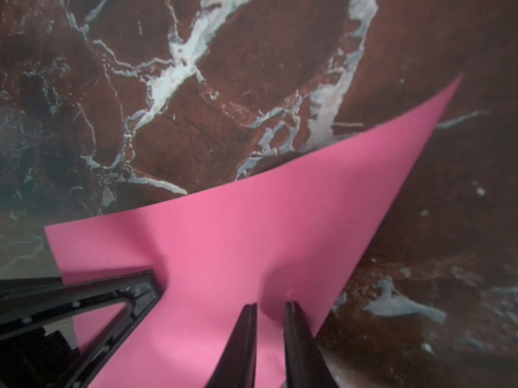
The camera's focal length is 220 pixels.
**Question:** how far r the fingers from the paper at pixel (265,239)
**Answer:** The fingertips are 0.031 m from the paper at pixel (265,239).

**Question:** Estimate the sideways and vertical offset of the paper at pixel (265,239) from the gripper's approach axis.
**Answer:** To center the paper at pixel (265,239) on the tool axis, the gripper moves 0.003 m to the left and 0.027 m up.

